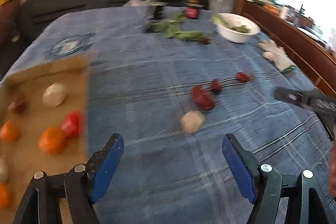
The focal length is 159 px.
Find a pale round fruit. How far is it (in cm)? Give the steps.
Pixel: (192, 121)
Edges: (186, 113), (199, 130)
Size in pixels = √((199 − 186)² + (130 − 113)²) = 21 px
True size ≈ 2.8 cm
Depth = focal length × true size / size in pixels = 159 × 2.8 / 21 = 21.2 cm
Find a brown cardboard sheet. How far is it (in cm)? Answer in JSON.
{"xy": [71, 72], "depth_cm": 24.8}
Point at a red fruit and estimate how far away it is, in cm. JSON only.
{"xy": [72, 123], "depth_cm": 16.3}
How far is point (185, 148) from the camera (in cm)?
19.1
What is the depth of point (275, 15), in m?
0.694
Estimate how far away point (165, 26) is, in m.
0.437
